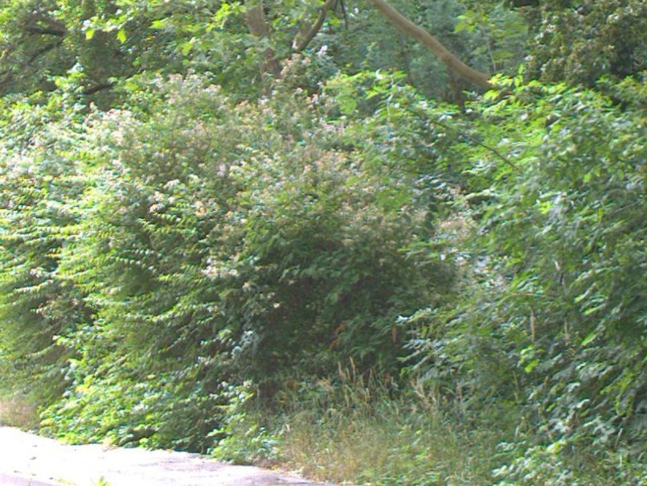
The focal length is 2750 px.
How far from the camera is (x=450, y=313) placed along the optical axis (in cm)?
2429

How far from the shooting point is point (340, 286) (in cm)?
2536

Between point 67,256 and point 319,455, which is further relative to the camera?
point 67,256

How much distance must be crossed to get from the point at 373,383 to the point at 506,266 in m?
1.73

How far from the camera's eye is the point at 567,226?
1917cm

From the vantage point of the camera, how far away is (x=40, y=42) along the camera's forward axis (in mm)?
35823

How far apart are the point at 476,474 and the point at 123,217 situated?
8.42 m

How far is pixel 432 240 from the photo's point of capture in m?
24.4

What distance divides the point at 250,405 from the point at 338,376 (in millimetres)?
971

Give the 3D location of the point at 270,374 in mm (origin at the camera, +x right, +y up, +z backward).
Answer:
(-484, -1196, -25179)

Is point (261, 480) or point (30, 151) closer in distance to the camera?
point (261, 480)

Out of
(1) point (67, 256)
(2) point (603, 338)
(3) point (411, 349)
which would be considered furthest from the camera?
(1) point (67, 256)

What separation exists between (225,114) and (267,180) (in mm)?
7054

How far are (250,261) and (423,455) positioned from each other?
4589 mm

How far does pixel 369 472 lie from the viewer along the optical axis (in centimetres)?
2178

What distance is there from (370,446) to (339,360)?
2648 millimetres

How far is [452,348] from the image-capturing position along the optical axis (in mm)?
21677

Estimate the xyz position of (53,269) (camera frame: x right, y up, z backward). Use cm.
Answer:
(-314, -31, -3187)

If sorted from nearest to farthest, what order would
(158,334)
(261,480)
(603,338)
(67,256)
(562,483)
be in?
(562,483) < (603,338) < (261,480) < (158,334) < (67,256)

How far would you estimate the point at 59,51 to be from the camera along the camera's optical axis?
36.5 m

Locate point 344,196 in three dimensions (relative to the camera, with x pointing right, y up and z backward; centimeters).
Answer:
(19, 43, -2566)

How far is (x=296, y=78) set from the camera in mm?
30857

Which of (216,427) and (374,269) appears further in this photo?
(216,427)
